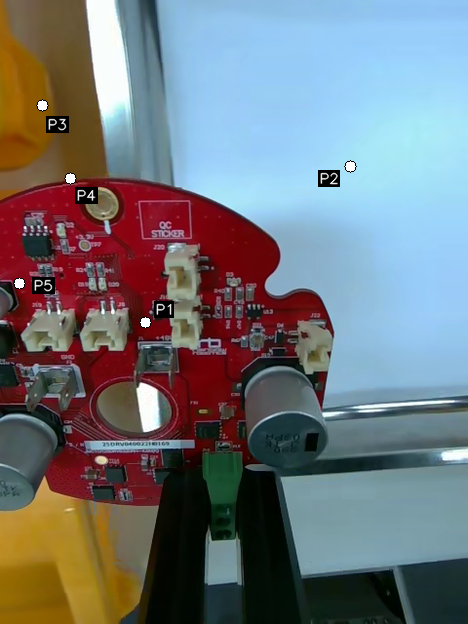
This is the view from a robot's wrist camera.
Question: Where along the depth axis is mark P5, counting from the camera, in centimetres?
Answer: About 8.8 centimeters.

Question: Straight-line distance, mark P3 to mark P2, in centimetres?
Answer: They're about 13.3 centimeters apart.

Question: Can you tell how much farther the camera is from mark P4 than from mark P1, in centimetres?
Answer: That's about 7.6 centimeters.

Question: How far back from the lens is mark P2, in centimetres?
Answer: I'd say 17.4 centimeters.

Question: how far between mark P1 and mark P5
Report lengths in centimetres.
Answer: That's roughly 3.0 centimeters.

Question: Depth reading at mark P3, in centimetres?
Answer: 15.2 centimeters.

